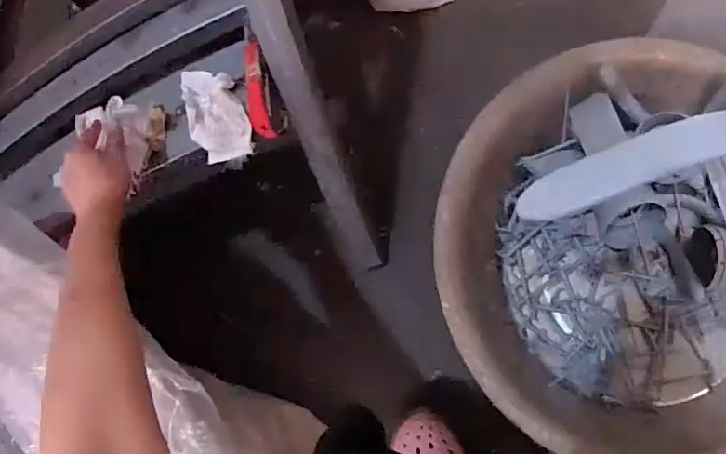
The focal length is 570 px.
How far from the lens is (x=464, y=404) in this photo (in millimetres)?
777

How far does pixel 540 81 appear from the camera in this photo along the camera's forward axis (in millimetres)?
711

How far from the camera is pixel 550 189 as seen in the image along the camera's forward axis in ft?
0.88

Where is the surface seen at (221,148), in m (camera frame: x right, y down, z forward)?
(-0.146, -0.079, 0.560)

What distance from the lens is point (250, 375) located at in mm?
891

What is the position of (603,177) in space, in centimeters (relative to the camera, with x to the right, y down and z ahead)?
(11.1, -2.5, 25.0)

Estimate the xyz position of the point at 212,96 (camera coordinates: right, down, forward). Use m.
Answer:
(-0.165, -0.134, 0.576)

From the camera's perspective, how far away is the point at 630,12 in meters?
0.86

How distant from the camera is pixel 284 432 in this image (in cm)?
74.2

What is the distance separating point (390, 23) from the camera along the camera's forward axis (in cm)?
92.0

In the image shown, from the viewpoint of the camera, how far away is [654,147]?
0.780 feet

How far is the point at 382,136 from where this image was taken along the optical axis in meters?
0.87
